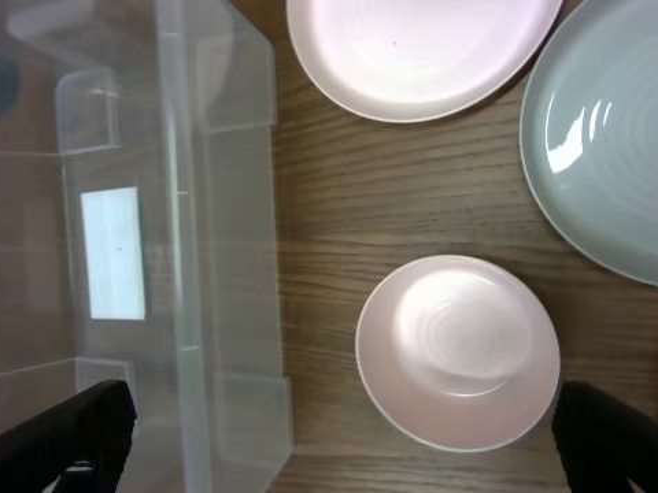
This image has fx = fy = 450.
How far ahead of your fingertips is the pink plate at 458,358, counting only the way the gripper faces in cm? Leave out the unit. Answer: 17.7
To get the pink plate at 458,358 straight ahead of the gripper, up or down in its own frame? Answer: down
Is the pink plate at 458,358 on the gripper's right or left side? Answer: right
